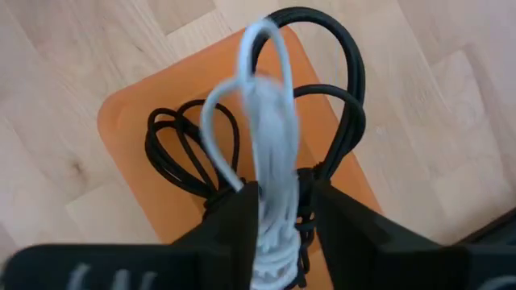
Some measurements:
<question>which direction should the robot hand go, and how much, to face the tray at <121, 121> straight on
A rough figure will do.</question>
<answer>Left 5 inches, then up 0 inches</answer>
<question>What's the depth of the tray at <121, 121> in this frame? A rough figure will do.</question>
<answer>8 inches</answer>
